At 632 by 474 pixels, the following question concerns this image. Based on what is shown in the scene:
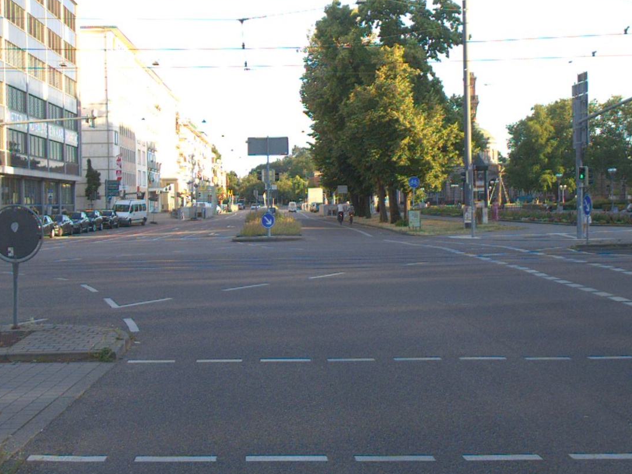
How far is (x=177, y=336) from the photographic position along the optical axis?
11587mm

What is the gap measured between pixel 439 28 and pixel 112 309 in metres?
56.8

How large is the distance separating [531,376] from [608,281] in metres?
9.91

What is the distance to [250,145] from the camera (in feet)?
151

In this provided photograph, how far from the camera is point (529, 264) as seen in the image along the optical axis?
21912 mm

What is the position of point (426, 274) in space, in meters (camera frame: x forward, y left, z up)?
(20.02, -2.33, -0.76)

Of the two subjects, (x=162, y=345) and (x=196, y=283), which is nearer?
(x=162, y=345)

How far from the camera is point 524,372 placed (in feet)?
30.2

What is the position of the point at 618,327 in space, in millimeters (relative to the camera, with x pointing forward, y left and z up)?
(12433, -3945, -1123)

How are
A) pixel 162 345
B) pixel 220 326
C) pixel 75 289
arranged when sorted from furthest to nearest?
pixel 75 289 > pixel 220 326 > pixel 162 345

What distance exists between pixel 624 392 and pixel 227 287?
34.7 ft

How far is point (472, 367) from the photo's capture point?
9319 mm

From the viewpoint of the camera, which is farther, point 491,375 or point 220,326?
point 220,326

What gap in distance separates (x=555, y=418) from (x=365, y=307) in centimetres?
747

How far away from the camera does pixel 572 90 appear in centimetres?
4523

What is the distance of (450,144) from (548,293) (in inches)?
1808

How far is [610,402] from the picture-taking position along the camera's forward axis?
7824 millimetres

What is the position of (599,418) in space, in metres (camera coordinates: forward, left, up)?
(7.22, -2.14, -1.30)

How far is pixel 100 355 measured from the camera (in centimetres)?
971

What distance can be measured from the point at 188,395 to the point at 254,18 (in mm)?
14209

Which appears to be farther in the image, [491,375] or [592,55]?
[592,55]

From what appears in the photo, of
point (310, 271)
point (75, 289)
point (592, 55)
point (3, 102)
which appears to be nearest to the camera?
point (75, 289)

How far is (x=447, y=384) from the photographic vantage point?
28.0 feet
